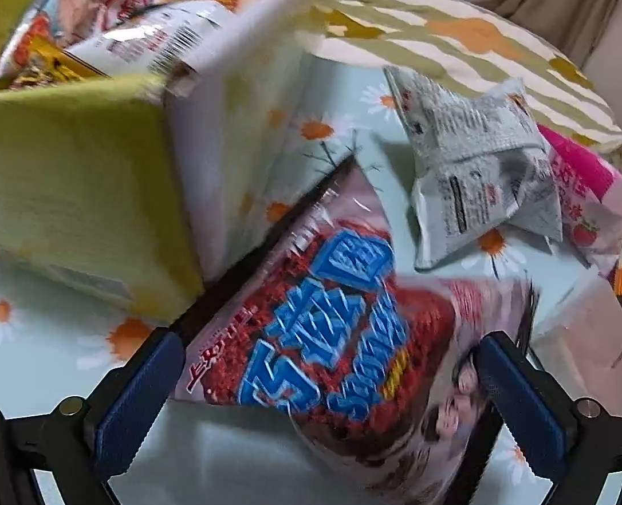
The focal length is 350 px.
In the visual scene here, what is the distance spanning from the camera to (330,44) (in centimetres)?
56.8

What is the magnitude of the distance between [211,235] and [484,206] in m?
0.129

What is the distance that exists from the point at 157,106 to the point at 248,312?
0.073m

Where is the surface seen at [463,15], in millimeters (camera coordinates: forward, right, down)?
(779, 429, -681)

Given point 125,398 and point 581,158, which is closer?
point 125,398

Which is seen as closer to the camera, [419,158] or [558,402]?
[558,402]

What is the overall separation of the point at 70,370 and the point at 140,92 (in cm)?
14.1

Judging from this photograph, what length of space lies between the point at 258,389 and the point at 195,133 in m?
0.072

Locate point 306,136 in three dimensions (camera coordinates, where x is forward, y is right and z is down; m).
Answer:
(0.217, -0.003, -0.074)

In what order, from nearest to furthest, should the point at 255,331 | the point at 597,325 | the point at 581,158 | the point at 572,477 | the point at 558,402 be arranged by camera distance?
the point at 572,477 < the point at 558,402 < the point at 255,331 < the point at 597,325 < the point at 581,158

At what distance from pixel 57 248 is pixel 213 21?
0.122 meters

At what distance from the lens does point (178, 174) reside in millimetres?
66

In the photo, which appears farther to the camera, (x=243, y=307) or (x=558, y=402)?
(x=243, y=307)

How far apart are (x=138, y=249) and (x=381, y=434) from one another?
87mm

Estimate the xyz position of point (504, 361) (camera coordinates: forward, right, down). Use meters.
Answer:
(0.088, 0.056, 0.033)

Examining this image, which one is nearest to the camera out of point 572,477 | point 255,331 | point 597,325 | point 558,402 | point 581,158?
point 572,477

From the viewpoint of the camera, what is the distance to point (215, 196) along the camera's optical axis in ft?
0.282

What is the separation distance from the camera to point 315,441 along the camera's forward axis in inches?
3.74

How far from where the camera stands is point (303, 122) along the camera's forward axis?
0.733ft

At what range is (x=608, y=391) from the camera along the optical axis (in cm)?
11.8

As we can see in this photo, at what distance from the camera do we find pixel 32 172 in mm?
64

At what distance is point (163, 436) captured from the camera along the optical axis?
122 mm

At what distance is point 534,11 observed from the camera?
2.983ft
